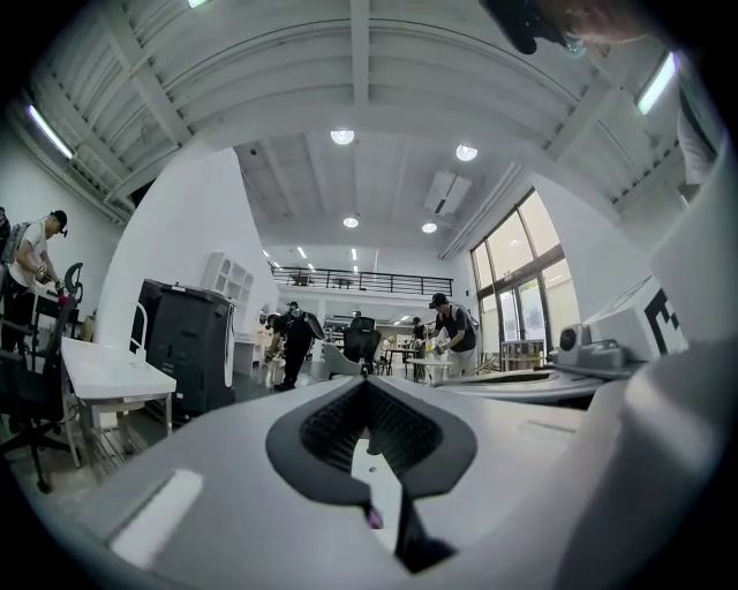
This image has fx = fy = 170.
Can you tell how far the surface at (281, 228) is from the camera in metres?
6.96 m.
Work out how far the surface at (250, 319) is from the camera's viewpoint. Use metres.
3.17 m.
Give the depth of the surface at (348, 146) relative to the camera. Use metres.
4.17 m.
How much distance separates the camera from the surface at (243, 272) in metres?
2.80 m.
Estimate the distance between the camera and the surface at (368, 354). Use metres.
2.05 m.
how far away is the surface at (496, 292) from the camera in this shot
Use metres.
4.45 m.
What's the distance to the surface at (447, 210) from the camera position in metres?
5.00 m.
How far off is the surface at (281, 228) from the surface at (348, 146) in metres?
4.43 m.
